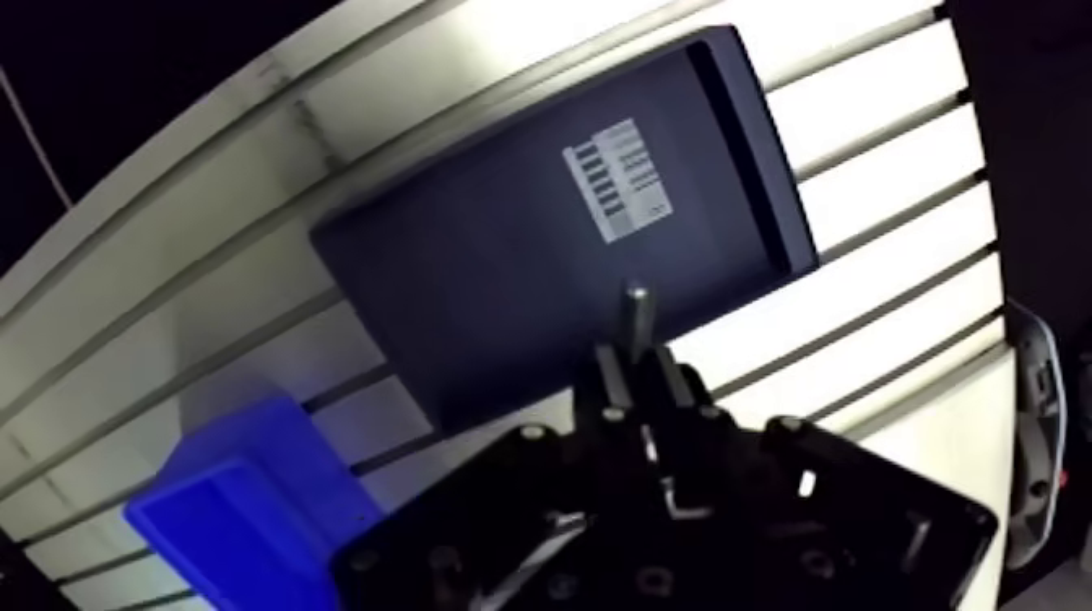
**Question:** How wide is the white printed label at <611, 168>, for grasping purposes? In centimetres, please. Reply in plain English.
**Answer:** To fit around the white printed label at <611, 168>, the fingers should spread 3.5 cm.

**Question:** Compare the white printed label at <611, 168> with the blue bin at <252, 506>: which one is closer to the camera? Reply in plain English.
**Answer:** In the comparison between the white printed label at <611, 168> and the blue bin at <252, 506>, the closer to the camera is the white printed label.

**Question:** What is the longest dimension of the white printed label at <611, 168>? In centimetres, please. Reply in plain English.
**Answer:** Taking its longest dimension, the white printed label at <611, 168> measures about 5.0 cm.

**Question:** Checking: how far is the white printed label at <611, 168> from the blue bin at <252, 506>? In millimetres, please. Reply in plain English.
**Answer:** The blue bin at <252, 506> lies at a distance from the white printed label at <611, 168> of about 302 mm.

